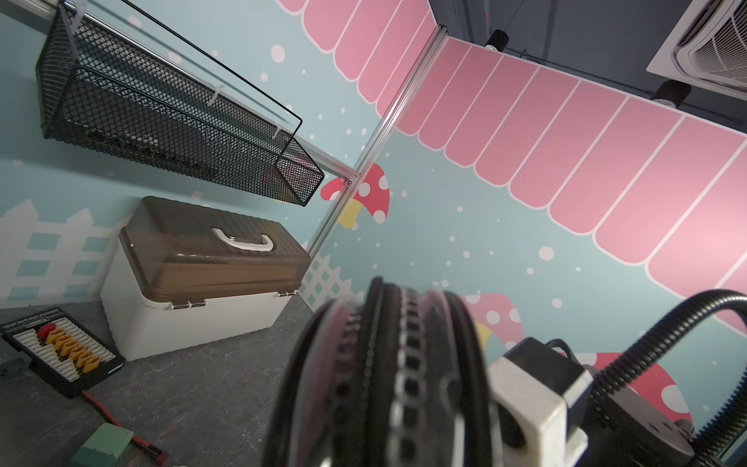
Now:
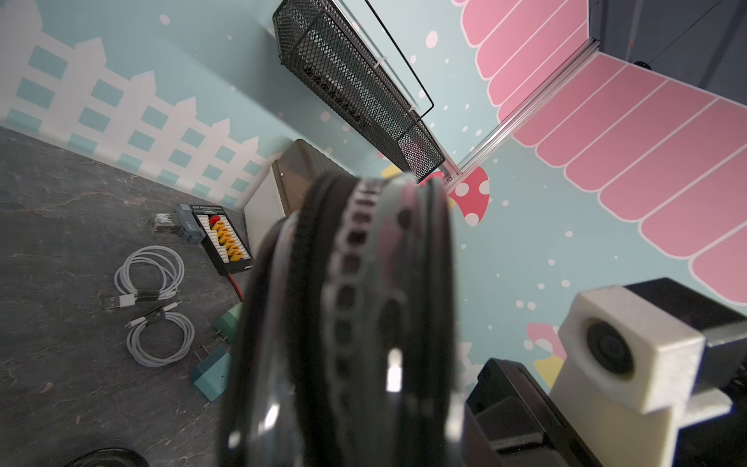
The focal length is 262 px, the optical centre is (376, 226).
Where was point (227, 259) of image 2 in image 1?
[75, 375]
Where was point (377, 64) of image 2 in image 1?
[216, 94]
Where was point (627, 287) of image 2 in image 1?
moved
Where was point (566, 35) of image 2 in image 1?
[416, 25]
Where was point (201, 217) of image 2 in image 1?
[22, 336]
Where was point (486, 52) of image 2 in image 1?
[344, 55]
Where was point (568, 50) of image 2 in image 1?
[422, 38]
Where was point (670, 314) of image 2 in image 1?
moved
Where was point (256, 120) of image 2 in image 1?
[76, 190]
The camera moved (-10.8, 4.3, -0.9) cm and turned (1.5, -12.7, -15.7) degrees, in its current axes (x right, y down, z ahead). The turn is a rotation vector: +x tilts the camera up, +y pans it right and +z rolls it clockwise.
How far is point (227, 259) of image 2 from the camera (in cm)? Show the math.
Same point in image 1: (75, 375)
Lens distortion: small, but non-square pixels can throw off triangulation
Depth by eye ≈ 47.0 cm
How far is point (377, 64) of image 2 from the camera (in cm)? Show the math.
Same point in image 1: (216, 94)
Lens distortion: small, but non-square pixels can throw off triangulation
Depth by eye ≈ 51.6 cm
